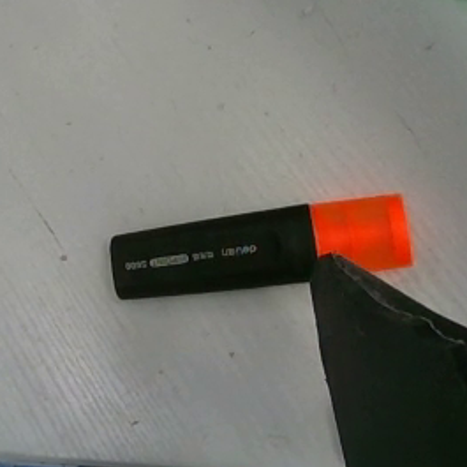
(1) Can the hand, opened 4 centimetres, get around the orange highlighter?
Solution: yes
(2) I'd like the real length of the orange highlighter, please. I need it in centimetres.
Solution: I make the orange highlighter about 10.4 centimetres.
